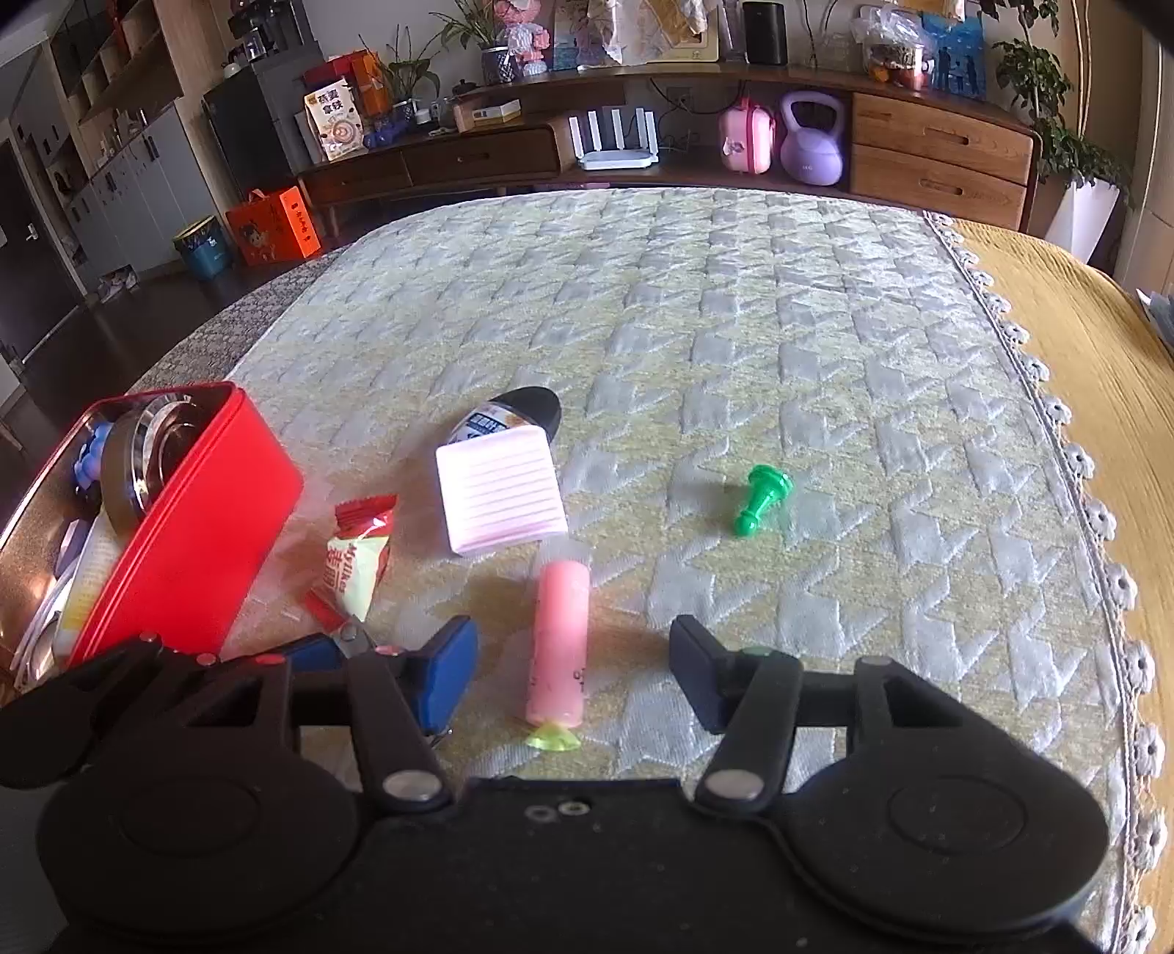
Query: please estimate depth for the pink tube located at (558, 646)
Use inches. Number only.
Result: 6
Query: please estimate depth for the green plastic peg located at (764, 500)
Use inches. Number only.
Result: 7
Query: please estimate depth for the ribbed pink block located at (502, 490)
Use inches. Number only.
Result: 8
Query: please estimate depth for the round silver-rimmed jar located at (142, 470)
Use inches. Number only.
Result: 6
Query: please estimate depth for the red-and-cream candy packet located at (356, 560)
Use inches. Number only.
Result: 7
